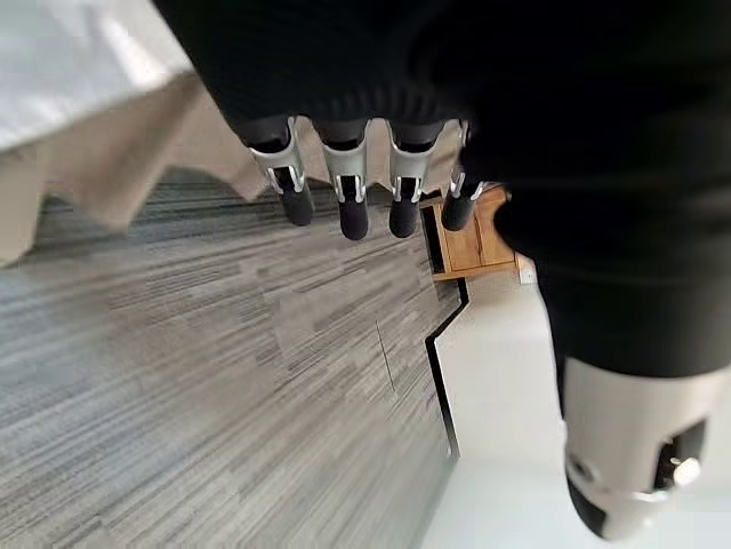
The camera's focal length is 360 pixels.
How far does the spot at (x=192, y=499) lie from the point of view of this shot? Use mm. 672 mm, roughly.
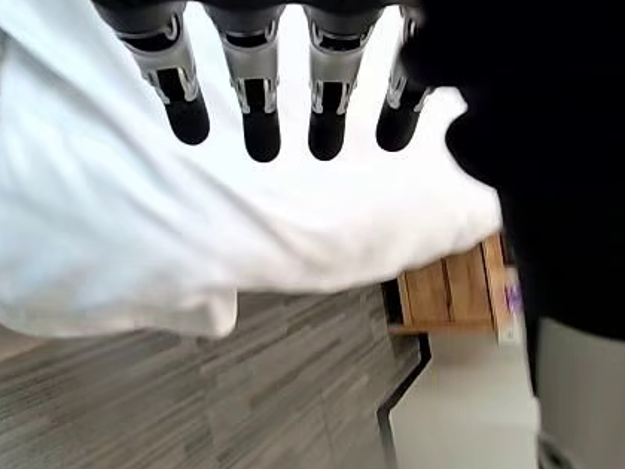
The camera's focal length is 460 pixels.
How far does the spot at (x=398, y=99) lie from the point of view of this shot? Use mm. 154 mm, roughly.
